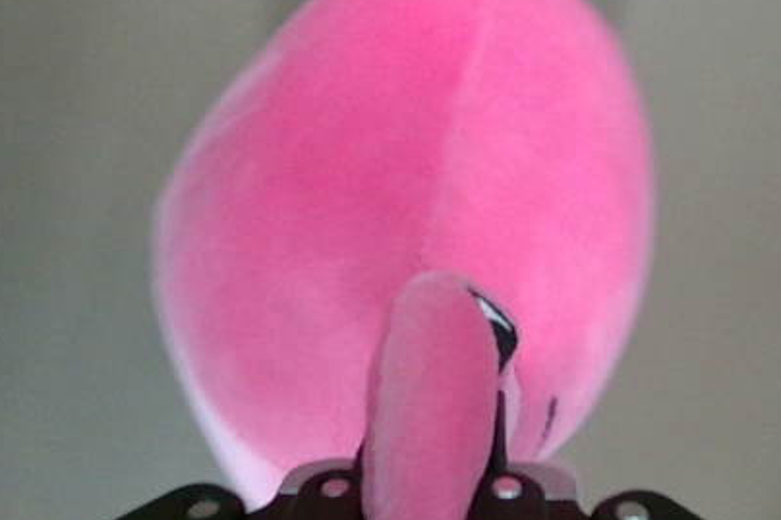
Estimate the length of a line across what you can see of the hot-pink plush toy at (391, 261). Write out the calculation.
Real size ≈ 12.1 cm
Edge pixels: (192, 138), (601, 392)
Apparent size = √((601 − 192)² + (392 − 138)²) = 481 px
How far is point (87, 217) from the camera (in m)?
0.36
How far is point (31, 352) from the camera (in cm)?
38.3
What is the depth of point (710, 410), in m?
0.44
